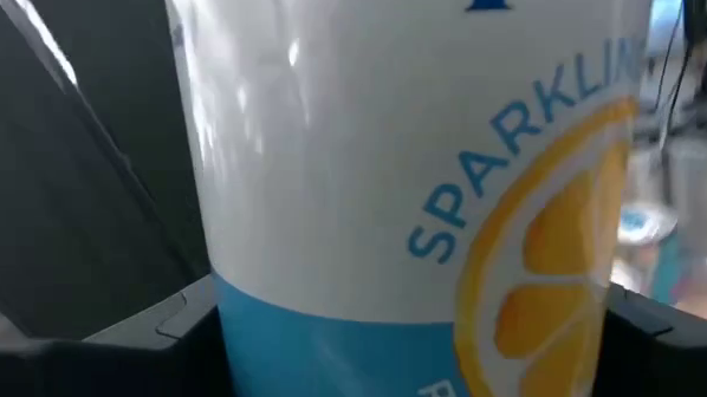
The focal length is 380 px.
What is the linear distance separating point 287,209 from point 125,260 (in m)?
1.696

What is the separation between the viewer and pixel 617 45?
0.164ft

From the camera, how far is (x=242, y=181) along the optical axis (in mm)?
56

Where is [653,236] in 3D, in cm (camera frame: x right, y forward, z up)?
(22.4, 27.9, -2.9)

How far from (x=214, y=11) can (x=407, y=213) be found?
3.8 centimetres

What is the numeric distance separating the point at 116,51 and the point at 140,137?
1.022ft

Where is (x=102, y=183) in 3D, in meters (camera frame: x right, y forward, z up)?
(-0.927, 1.413, 0.054)

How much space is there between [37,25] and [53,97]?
0.223 m

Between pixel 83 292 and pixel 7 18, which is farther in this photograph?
pixel 83 292

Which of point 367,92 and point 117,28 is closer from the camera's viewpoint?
point 367,92

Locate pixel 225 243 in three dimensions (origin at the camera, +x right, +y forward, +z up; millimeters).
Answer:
(-21, 62, -7)

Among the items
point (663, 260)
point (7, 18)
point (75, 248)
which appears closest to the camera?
point (663, 260)

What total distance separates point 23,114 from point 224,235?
159.3cm

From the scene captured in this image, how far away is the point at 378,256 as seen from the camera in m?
0.053

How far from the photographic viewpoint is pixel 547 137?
0.166ft

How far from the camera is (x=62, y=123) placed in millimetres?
1303

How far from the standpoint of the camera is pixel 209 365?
6.9 cm

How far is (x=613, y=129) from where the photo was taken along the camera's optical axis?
53 mm

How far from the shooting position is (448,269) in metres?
0.053

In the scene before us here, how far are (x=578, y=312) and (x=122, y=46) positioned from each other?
1.641 metres

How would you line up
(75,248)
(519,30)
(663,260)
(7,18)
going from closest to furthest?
(519,30) → (663,260) → (7,18) → (75,248)

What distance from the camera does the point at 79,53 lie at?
128.8 centimetres

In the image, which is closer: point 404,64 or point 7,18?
point 404,64
